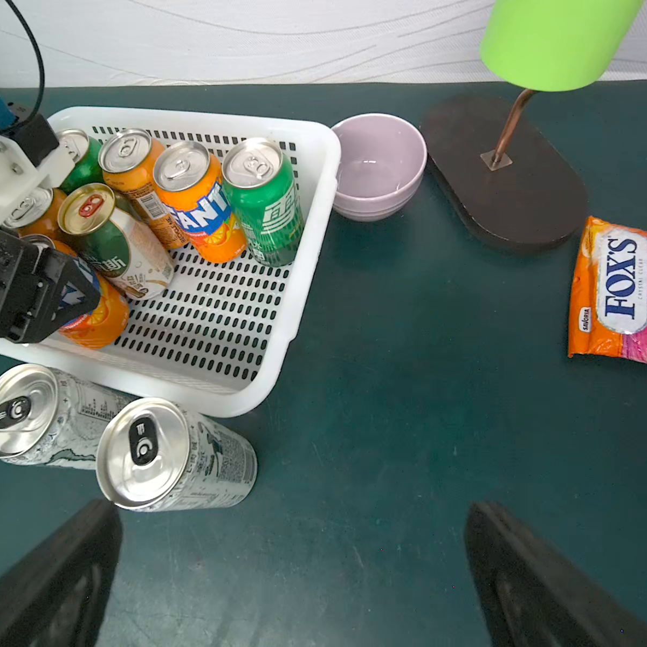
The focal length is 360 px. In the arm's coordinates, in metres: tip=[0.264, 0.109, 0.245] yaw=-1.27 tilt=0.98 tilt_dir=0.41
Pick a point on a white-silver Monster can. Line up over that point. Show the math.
White-silver Monster can: at (46, 414)
Where the gripper would land: (328, 530)
Gap right in the picture ≈ -0.161 m
Gap up in the picture ≈ 0.054 m
Picture right, in the arm's axes = (cos(yaw), sin(yaw)) = (cos(-1.27), sin(-1.27)) = (0.296, -0.955)
Picture up, in the arm's axes = (-sin(yaw), cos(yaw)) = (0.955, 0.296)
Move = gap right · picture right + gap up · picture up = -0.161 · (0.296, -0.955) + 0.054 · (0.955, 0.296) = (0.004, 0.170) m
Target = tip + move = (0.264, 0.109) + (0.004, 0.170) = (0.268, 0.279) m
Length of the move = √(0.004² + 0.170²) = 0.170 m
Lined up to begin with (within 0.02 m)? 0.170 ≥ 0.02, so no
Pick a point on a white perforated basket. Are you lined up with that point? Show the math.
White perforated basket: at (200, 346)
Where the gripper would land: (328, 530)
Gap right in the picture ≈ -0.128 m
Gap up in the picture ≈ 0.159 m
Picture right, in the arm's axes = (cos(yaw), sin(yaw)) = (cos(-1.27), sin(-1.27)) = (0.296, -0.955)
Picture up, in the arm's axes = (-sin(yaw), cos(yaw)) = (0.955, 0.296)
Move = gap right · picture right + gap up · picture up = -0.128 · (0.296, -0.955) + 0.159 · (0.955, 0.296) = (0.114, 0.169) m
Target = tip + move = (0.264, 0.109) + (0.114, 0.169) = (0.378, 0.278) m
Length of the move = √(0.114² + 0.169²) = 0.204 m
Lined up (within 0.02 m)? 0.204 ≥ 0.02, so no
